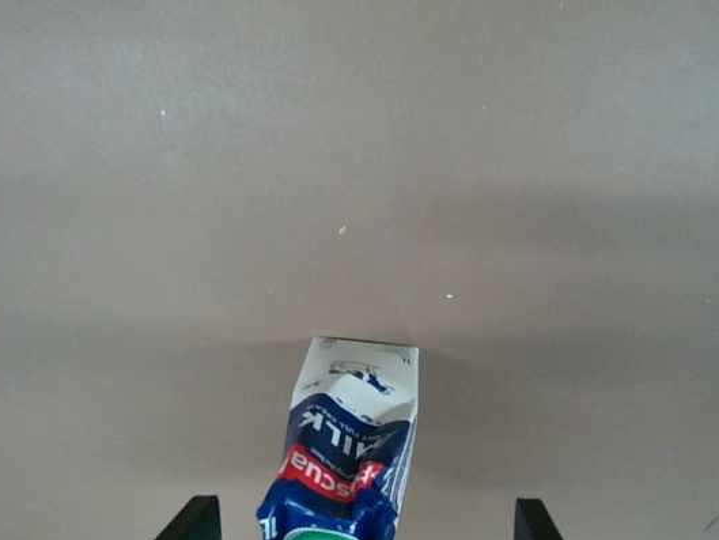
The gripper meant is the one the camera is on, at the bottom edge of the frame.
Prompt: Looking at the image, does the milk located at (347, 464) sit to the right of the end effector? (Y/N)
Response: N

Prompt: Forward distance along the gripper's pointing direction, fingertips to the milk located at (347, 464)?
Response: about 7.4cm

